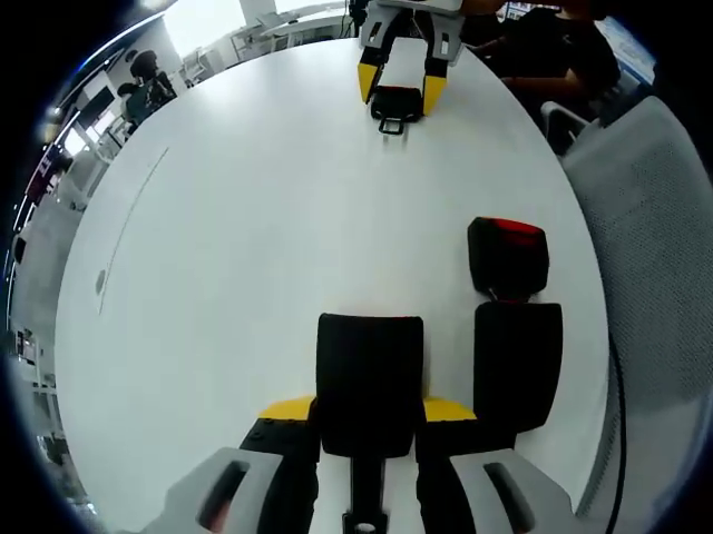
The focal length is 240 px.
The camera depth at the surface at <369, 299> is 14 centimeters.
Along the camera's viewing axis, the surface at <248, 214> is 17 centimeters out.
From the camera's viewpoint, the closer of the surface at <245, 373> and the surface at <531, 200> is the surface at <245, 373>.
Measured from the camera, the surface at <325, 230> is 16 centimeters away.
From the look of it, the surface at <375, 157> is 18 centimeters from the camera.
